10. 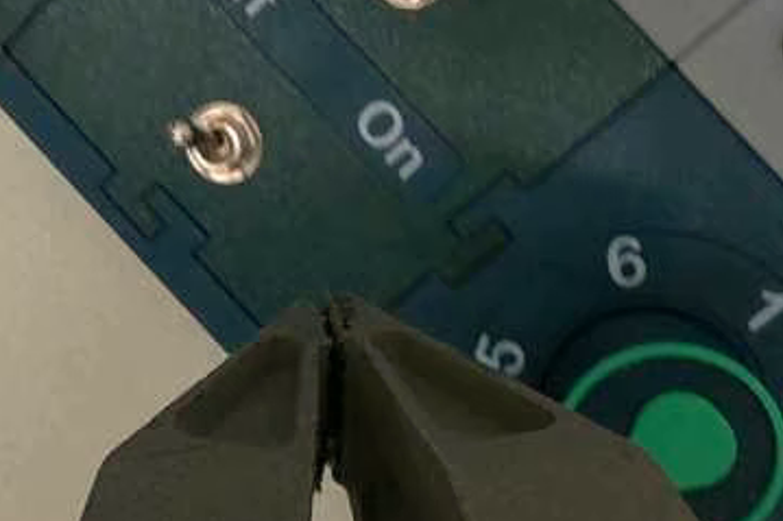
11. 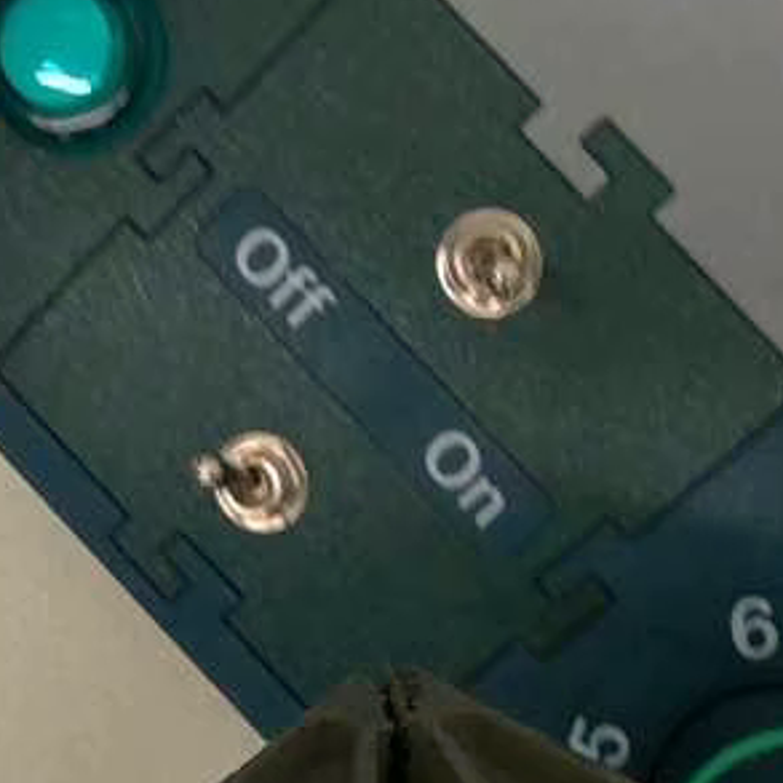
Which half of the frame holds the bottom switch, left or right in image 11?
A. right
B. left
B
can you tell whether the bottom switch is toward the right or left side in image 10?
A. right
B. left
B
